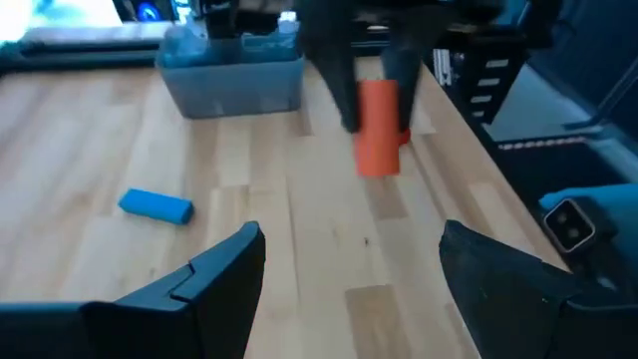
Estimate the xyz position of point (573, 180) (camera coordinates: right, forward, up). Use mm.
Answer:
(1160, 1470, 8)

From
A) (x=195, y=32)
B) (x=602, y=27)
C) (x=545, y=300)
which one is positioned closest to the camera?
(x=545, y=300)

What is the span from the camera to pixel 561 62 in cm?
197.5

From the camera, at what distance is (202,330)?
6.3 centimetres

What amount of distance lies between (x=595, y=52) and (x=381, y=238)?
2174mm

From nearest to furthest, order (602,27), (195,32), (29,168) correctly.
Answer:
(29,168) < (195,32) < (602,27)

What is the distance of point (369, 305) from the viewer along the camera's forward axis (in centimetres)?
29.2

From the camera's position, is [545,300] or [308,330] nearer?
[545,300]

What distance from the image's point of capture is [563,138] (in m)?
1.677

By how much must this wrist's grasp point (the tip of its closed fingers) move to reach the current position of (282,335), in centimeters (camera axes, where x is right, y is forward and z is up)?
(-4.4, 16.4, -11.1)

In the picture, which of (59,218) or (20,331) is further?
(59,218)

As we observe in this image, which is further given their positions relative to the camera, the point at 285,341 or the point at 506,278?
the point at 285,341

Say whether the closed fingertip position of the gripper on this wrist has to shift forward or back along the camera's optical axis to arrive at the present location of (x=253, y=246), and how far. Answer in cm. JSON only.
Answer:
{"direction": "back", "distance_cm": 2.0}

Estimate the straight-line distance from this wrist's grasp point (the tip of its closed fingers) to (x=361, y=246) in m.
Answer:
0.230

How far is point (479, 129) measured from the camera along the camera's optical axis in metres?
0.468

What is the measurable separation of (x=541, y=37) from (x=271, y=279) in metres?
0.688

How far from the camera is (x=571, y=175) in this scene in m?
1.495

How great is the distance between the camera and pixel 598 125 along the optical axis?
175.6cm

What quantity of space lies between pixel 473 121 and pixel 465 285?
0.451m

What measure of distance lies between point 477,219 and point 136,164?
16.36 inches

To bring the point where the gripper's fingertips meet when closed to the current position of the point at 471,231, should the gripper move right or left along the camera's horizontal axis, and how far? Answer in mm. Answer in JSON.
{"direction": "right", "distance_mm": 34}

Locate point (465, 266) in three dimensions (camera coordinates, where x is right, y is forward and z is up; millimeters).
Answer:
(39, 88, -23)

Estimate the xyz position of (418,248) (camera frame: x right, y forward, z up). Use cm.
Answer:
(9.9, 33.3, -6.8)

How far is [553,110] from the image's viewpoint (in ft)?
6.076

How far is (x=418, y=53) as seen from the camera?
0.213 meters

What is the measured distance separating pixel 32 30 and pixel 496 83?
91.9 cm

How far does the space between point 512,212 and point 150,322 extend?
0.402 m
